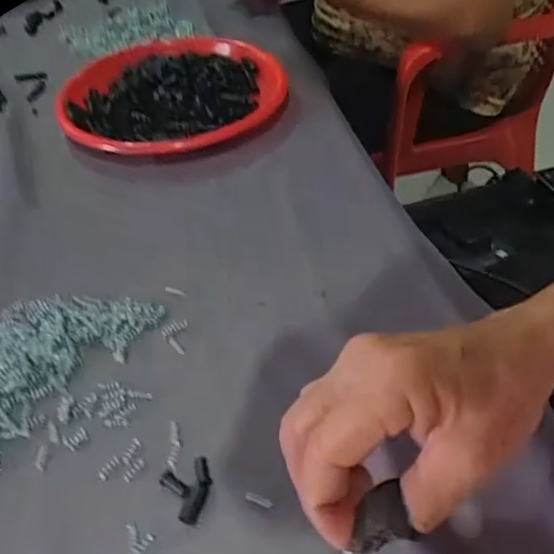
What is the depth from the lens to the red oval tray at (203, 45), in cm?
57.8
